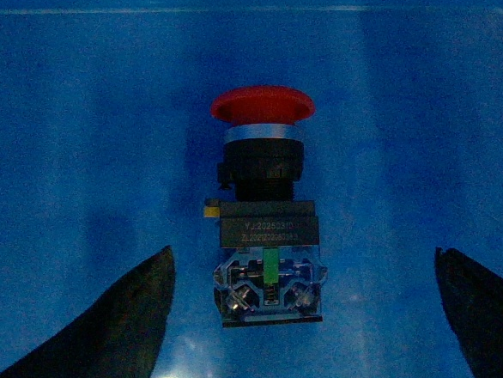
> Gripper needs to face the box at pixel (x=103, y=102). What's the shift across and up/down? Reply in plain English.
Approximately 8.5 cm to the left and 2.5 cm up.
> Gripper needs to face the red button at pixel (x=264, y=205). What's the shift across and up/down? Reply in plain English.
Approximately 1.1 cm to the left and 0.4 cm up.
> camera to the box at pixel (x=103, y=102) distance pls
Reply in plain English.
Its depth is about 15.2 cm.
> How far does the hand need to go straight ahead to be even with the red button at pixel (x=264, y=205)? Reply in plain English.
Around 2.3 cm forward.
